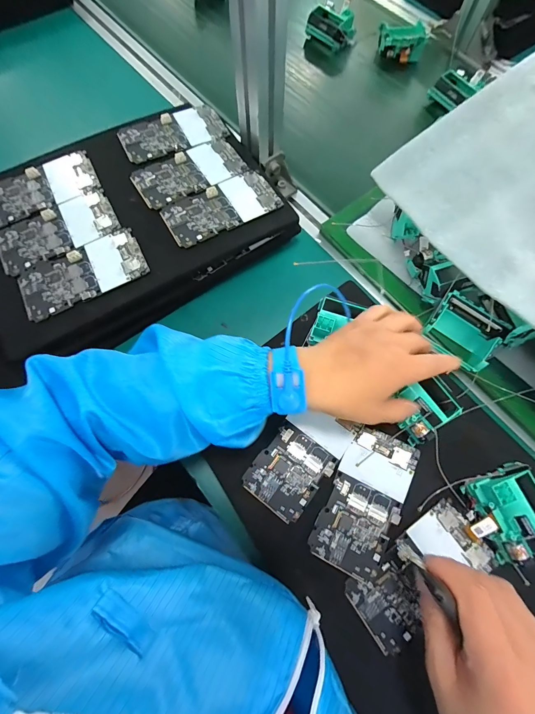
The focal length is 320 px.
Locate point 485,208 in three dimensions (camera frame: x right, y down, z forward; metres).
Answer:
(0.223, -0.152, 0.327)

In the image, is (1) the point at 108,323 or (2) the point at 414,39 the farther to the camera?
(2) the point at 414,39

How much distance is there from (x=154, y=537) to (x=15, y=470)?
15.5 centimetres

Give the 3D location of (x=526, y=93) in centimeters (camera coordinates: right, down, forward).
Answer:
(27.6, -28.0, 33.9)

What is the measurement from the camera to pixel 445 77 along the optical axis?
48.3cm

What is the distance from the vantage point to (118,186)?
0.384 metres

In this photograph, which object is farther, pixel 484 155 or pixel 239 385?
pixel 484 155

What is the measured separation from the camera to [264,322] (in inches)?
17.19

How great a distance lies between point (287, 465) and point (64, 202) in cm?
39.5

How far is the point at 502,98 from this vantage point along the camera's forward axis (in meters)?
0.339

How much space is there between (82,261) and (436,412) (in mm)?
398

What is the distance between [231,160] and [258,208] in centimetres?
8.4

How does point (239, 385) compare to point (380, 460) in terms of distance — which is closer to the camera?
point (239, 385)

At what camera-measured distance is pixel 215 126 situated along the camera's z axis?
42.0cm

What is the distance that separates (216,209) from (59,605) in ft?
1.210

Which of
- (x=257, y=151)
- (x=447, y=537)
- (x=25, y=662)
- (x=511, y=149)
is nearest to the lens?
(x=25, y=662)

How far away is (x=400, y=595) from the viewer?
283 mm

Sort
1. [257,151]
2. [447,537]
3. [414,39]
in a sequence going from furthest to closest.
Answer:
[414,39]
[257,151]
[447,537]

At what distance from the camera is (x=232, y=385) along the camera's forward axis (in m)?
0.240

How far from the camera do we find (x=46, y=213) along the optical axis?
1.215ft

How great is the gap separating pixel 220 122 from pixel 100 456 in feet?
1.401

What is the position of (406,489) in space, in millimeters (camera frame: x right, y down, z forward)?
(133, 127, 307)

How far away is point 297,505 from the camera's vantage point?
30.7 centimetres
